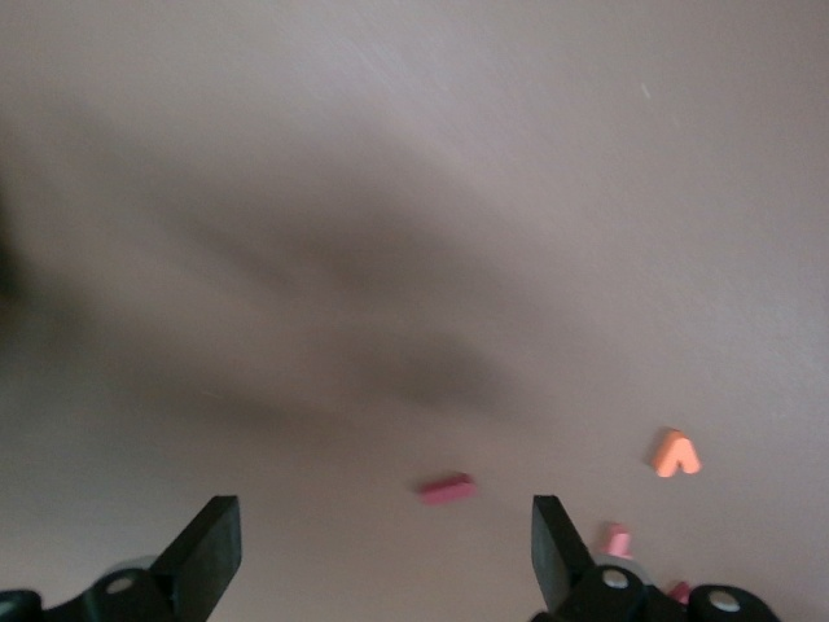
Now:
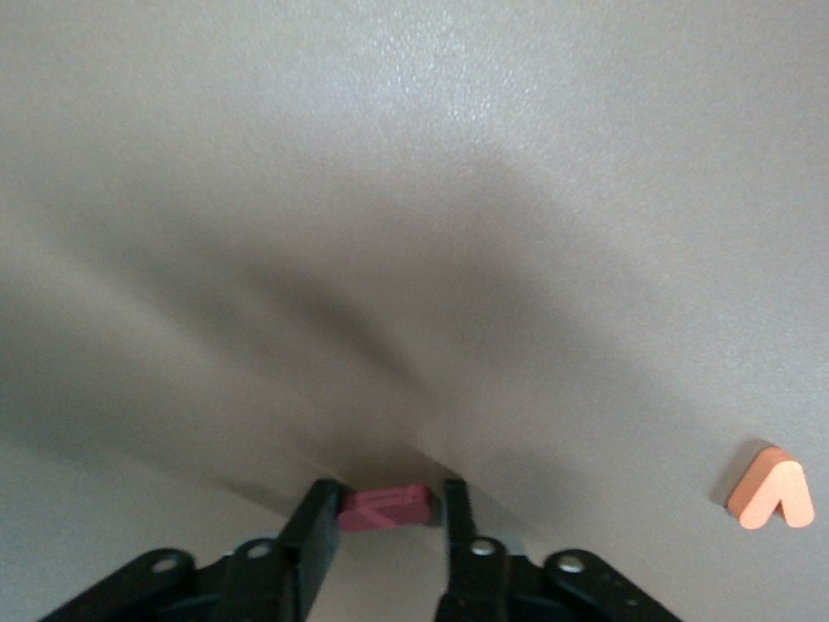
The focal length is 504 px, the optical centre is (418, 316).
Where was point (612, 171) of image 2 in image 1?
[571, 298]
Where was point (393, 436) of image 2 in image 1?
[459, 447]
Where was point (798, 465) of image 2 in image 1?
[687, 440]
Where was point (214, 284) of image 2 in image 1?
[356, 377]
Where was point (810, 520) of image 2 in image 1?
[697, 469]
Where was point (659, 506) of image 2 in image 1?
[613, 469]
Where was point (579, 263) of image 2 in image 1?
[557, 346]
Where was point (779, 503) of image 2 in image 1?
[679, 461]
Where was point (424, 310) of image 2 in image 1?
[473, 379]
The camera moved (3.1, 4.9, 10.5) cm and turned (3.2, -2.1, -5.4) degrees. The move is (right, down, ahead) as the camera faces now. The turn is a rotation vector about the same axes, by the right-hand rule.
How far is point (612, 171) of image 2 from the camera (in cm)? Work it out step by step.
Same point in image 1: (571, 298)
Lens distortion: small
Without the rotation = (571, 298) rotated by (-3.2, 2.1, 5.4) degrees = (591, 342)
Shift in y = 342 - 171 = 171 px
Pixels from centre = 342 - 316 = 26 px
Depth = (focal length * move down - pixels from centre * move ahead) / shift = (504 * 4.9 - 26 * 10.5) / 171 = (2469.6 - 273) / 171 = 2196.6 / 171 = 12.8 cm
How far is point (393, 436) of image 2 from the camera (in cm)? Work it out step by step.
Same point in image 1: (459, 447)
Lens distortion: small
Without the rotation = (459, 447) rotated by (-3.2, 2.1, 5.4) degrees = (464, 482)
Shift in x = 464 - 393 = 71 px
Pixels from centre = 464 - 418 = 46 px
Depth = (focal length * move right - pixels from centre * move ahead) / shift = (504 * 3.1 - 46 * 10.5) / 71 = (1562.4 - 483) / 71 = 1079.4 / 71 = 15.2 cm
